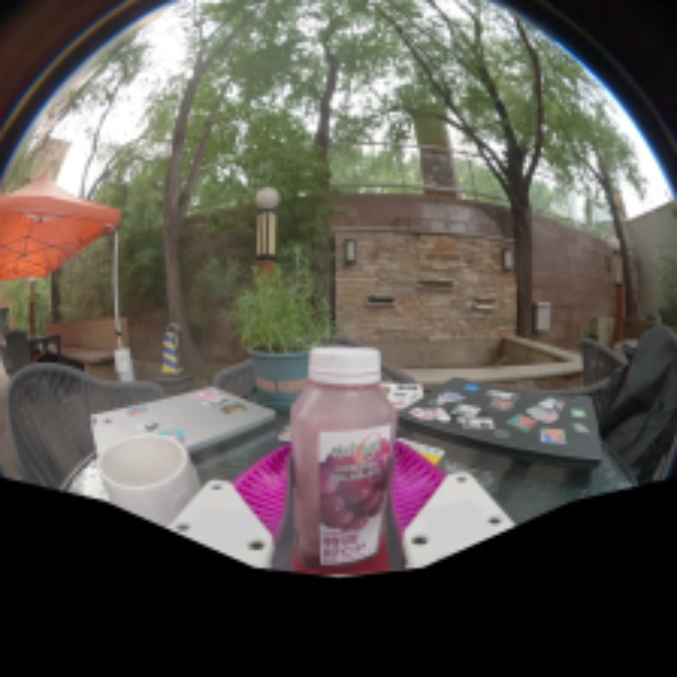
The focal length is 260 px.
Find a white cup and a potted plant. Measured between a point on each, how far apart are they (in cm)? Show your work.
White cup: at (161, 485), depth ≈ 12.0 cm
Potted plant: at (282, 312), depth ≈ 47.0 cm
Gap across the image ≈ 14.1 cm
Depth gap = 47.0 - 12.0 = 35.0 cm
Straight-line distance = √(gap across the image² + depth gap²) = √(14.1² + 35.0²) = 37.7 cm
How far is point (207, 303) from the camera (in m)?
2.810
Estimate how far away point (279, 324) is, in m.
0.465
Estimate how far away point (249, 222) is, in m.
2.566
